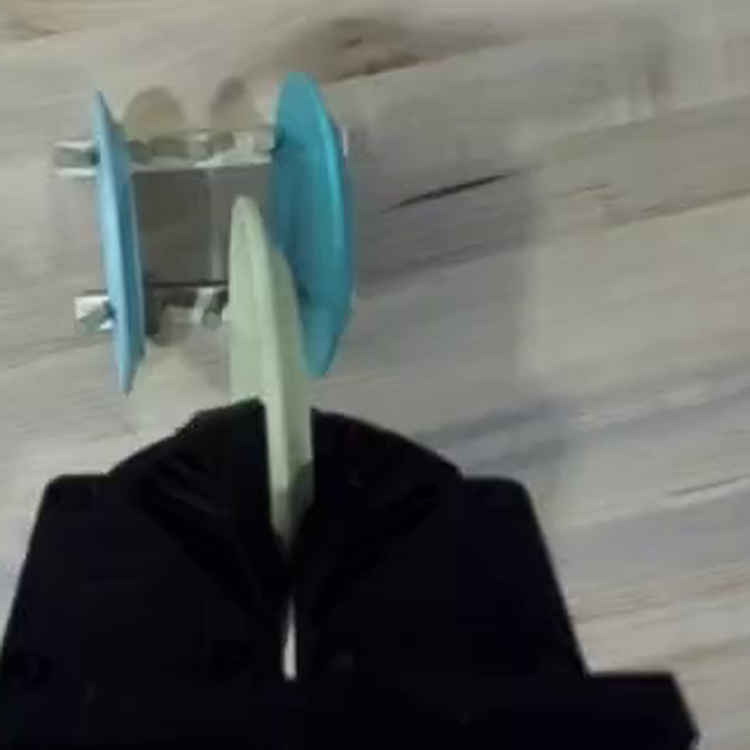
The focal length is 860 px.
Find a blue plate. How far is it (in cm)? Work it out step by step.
Position in the image: (115, 167)
Endpoints: (105, 102), (134, 374)
Size in pixels = √((134 - 105)² + (374 - 102)²) = 274 px
True size ≈ 9.6 cm
Distance = focal length × true size / size in pixels = 860 × 9.6 / 274 = 30.1 cm
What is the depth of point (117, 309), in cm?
28.8
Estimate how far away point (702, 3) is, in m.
0.381
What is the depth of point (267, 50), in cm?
37.9
